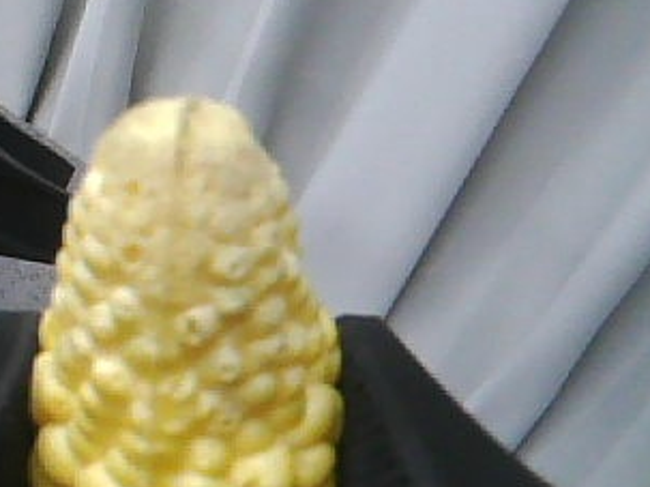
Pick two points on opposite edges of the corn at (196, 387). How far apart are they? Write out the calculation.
Physical size ~ 3.0 cm
Edges: (33, 387), (333, 387)
Apparent size = 333 - 33 = 300 px
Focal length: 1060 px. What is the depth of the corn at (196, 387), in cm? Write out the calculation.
Depth = focal length * physical size / apparent size = 1060 * 3.0 / 300 = 10.6 cm
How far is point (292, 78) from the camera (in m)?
0.74
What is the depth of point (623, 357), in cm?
68.9
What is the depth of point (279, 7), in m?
0.69
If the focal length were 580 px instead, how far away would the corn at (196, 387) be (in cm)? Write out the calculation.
Depth = focal length * physical size / apparent size = 580 * 3.0 / 300 = 5.8 cm
